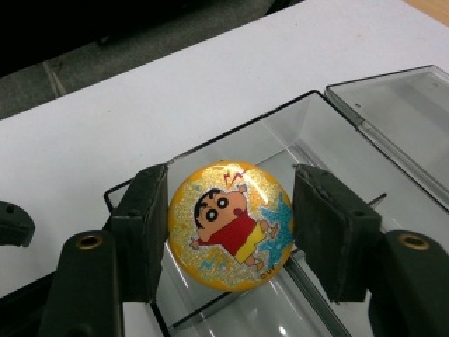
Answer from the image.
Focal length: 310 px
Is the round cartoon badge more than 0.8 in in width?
yes
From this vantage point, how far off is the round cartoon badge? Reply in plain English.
Roughly 3.4 in from the viewpoint.
